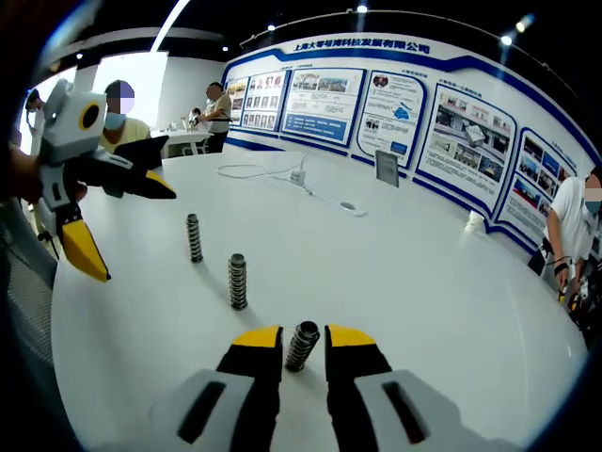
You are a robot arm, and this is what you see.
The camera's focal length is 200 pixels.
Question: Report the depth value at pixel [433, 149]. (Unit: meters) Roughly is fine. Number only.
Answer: 1.6

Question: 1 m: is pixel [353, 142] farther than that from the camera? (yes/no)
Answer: yes

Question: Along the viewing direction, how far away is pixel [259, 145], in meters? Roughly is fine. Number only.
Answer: 3.2

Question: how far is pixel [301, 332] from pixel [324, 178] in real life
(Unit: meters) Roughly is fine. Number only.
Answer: 0.6

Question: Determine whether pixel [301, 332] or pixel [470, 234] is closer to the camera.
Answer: pixel [301, 332]

